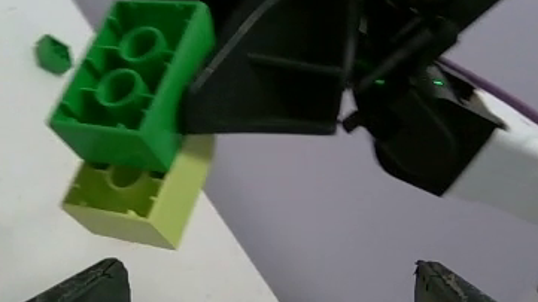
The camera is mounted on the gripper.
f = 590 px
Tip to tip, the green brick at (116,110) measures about 2.0 in.
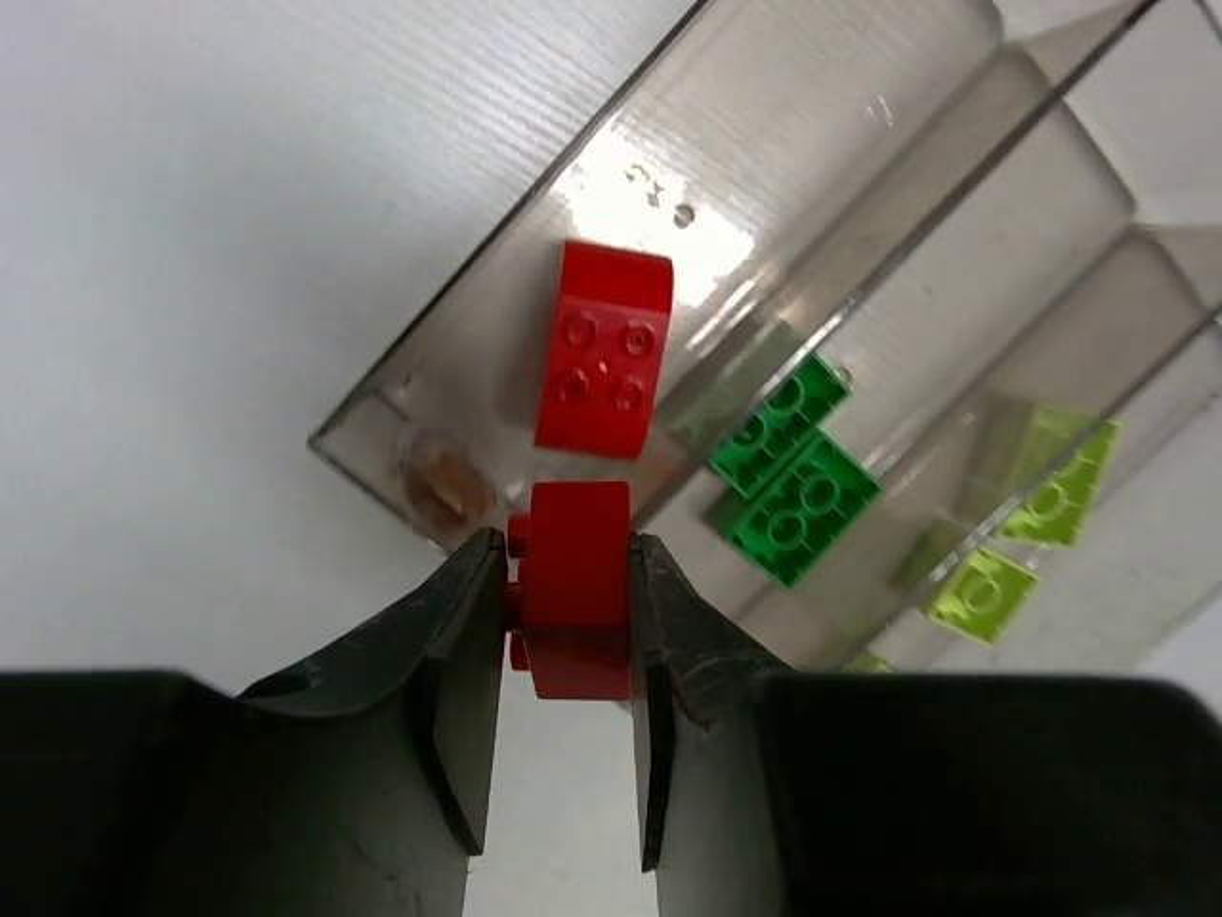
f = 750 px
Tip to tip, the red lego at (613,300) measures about 2.3 in.
